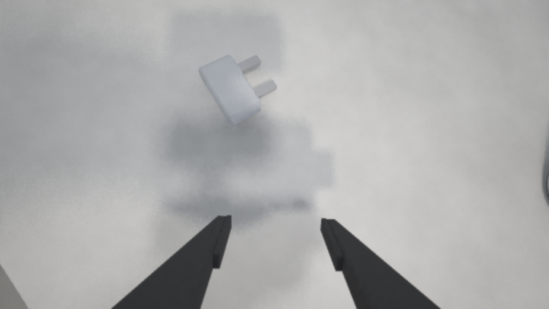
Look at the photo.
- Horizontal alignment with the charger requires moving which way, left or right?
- left
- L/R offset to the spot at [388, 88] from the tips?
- right by 9.2 cm
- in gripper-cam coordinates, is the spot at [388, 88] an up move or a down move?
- up
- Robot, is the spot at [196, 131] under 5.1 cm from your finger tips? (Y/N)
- N
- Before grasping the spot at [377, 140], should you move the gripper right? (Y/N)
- Y
